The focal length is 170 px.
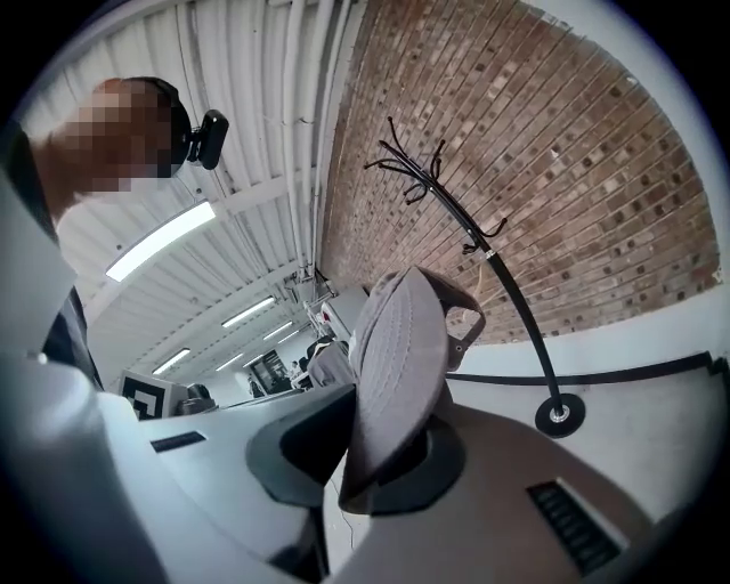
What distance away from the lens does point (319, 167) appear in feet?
5.006

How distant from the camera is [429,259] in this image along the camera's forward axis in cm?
127.2

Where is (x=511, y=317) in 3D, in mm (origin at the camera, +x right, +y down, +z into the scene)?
(963, 125, 905)

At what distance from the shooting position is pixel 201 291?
233.0 cm

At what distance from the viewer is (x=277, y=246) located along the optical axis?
2.867 meters

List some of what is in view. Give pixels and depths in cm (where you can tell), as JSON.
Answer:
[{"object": "bare stand", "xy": [491, 264], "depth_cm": 61.3}, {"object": "brim", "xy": [399, 343]}]

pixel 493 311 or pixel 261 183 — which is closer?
pixel 493 311

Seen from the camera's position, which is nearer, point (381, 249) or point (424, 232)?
point (424, 232)

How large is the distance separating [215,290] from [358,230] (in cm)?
278.4

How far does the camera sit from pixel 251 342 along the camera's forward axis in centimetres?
426.6

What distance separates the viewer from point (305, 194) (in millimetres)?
1741

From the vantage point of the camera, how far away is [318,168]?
152.6 cm

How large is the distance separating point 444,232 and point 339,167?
49.72 inches

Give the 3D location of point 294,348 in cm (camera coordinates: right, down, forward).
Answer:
(-184.4, 138.4, 448.5)

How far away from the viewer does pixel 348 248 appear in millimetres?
2249

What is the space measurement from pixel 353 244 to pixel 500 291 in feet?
5.476

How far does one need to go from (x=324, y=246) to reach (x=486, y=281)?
2.570 meters

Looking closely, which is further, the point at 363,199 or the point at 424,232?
the point at 363,199
